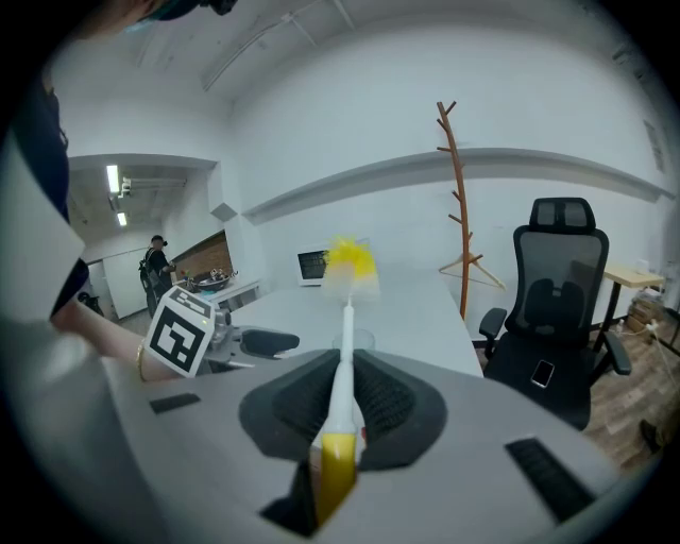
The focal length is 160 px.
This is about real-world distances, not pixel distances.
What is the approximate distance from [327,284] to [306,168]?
1253 mm

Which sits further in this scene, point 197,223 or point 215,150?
point 197,223

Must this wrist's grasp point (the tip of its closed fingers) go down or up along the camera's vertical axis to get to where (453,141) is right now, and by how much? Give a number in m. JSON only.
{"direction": "up", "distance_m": 0.714}

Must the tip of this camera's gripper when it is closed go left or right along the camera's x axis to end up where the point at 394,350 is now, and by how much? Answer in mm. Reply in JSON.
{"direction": "right", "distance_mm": 128}

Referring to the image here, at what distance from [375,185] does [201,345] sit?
121.5 centimetres

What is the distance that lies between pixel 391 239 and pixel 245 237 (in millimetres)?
1459

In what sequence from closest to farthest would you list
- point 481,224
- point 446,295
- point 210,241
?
point 446,295
point 481,224
point 210,241

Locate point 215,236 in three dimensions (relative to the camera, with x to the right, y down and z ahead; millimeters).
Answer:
(-1914, -518, 1977)

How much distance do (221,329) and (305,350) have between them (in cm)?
28.0

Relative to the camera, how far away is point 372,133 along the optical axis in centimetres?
85.3

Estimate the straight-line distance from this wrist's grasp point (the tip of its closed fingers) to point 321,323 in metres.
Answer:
0.454

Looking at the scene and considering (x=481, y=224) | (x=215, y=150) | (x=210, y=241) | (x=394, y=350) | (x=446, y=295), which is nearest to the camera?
(x=394, y=350)

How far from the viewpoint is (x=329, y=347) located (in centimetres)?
40.4

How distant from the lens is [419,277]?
830 mm

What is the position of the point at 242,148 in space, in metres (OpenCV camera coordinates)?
(-1.079, -1.309, 1.289)

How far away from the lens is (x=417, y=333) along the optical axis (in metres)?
0.401

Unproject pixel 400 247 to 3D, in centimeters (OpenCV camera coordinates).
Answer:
(39.2, -17.2, 109.4)

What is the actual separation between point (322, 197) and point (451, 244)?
102.3cm

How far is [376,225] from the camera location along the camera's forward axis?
112.4 centimetres

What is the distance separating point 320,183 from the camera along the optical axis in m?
1.143

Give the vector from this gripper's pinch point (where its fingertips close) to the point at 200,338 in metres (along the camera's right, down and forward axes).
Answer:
(-0.128, 0.010, 0.008)

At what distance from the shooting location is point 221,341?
151mm

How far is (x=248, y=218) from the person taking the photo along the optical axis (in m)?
1.552

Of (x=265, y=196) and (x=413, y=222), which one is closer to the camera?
(x=413, y=222)

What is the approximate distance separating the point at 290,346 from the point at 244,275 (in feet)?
5.658

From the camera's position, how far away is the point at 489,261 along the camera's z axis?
863mm

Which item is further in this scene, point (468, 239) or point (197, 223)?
point (197, 223)
